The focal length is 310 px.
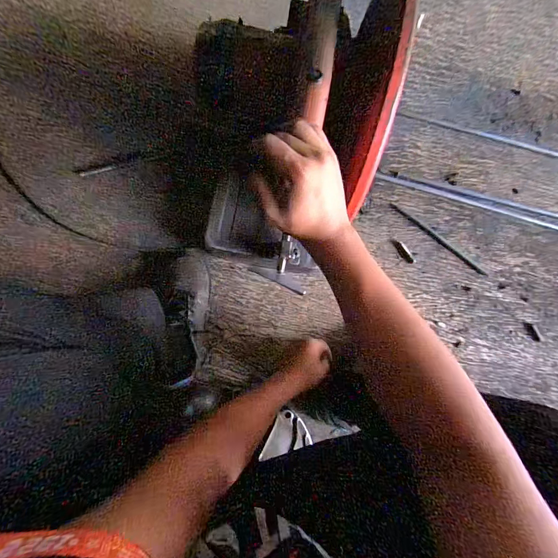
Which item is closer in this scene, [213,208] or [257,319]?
[213,208]

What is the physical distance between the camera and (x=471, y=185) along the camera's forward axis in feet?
2.554

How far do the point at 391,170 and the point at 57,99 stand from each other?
2.458 ft

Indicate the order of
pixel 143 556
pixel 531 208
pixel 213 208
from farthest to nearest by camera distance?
pixel 531 208
pixel 213 208
pixel 143 556

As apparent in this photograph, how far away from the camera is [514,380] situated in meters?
0.751

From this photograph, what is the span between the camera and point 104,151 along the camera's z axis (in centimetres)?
67.7

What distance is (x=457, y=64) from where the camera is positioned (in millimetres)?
807

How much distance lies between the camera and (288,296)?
2.348ft

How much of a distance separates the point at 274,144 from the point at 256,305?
474 millimetres

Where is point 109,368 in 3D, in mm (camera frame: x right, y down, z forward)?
(-288, 153, 535)

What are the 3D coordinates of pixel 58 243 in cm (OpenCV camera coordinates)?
(-47.6, -7.7, 67.9)

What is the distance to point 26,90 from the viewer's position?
65.0cm

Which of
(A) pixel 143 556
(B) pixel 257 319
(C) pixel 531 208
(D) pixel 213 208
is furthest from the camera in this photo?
(C) pixel 531 208

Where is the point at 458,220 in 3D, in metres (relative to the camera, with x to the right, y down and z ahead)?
(0.441, -0.144, 0.756)

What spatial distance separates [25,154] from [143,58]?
0.326m

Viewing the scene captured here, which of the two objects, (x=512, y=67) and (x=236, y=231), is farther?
(x=512, y=67)

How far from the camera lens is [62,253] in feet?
2.217

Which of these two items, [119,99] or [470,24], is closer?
[119,99]

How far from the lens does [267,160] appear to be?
0.894ft

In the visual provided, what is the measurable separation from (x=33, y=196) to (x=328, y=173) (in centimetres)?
69.8

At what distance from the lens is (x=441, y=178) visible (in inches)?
29.99

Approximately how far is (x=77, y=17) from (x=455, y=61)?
90.1 centimetres

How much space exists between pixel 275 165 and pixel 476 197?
28.09 inches
